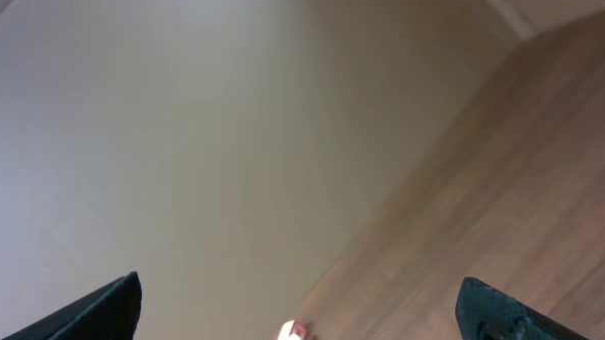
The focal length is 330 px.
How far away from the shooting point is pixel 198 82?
0.588 meters

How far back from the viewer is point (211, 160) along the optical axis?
60.4cm

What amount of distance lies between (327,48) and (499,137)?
32.6 centimetres

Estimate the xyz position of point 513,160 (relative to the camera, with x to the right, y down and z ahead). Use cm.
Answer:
(27.1, -1.2, 42.2)

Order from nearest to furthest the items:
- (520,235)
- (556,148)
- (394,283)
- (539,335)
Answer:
1. (539,335)
2. (520,235)
3. (556,148)
4. (394,283)

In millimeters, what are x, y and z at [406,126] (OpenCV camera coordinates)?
(203, -84, 643)

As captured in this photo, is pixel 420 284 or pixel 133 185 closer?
pixel 420 284

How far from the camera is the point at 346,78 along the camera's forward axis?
0.620 meters

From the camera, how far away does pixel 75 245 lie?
58.9 centimetres

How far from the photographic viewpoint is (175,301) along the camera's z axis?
0.622 m

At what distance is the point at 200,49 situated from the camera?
582 mm

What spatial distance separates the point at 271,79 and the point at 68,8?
14.24 inches

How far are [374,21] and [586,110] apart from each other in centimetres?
37.1

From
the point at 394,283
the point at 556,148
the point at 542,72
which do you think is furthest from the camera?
the point at 542,72

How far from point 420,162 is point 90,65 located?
62.7 cm

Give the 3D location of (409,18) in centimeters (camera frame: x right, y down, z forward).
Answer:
(20.3, -28.7, 62.3)

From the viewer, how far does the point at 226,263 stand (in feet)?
2.056

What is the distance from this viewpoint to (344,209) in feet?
2.113

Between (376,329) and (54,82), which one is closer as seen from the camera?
(376,329)

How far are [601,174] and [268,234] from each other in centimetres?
48.8

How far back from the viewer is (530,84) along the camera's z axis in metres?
0.510

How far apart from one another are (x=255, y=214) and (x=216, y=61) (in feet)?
0.948

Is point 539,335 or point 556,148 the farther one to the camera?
point 556,148
